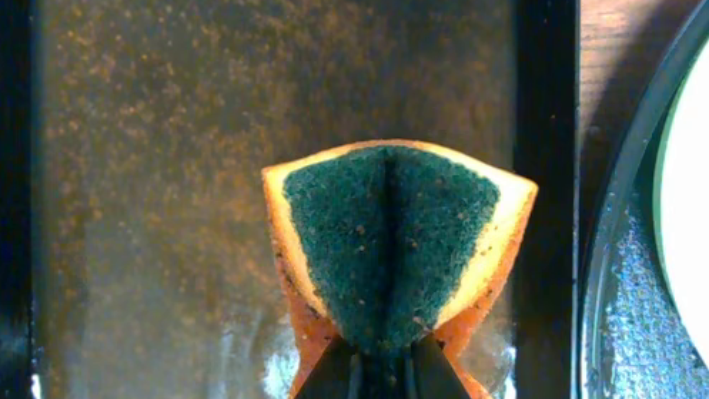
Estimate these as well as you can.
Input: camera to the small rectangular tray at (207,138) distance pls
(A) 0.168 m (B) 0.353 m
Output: A
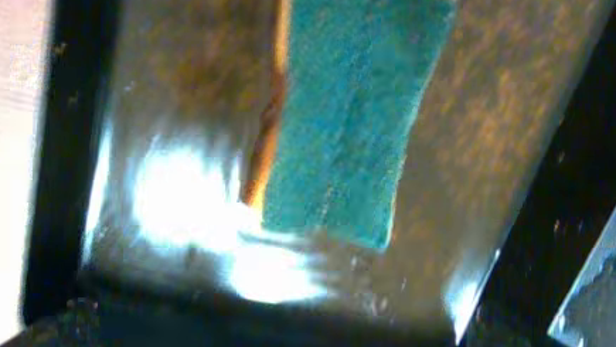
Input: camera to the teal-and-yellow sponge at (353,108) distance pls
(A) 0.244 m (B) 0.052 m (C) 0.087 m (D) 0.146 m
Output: D
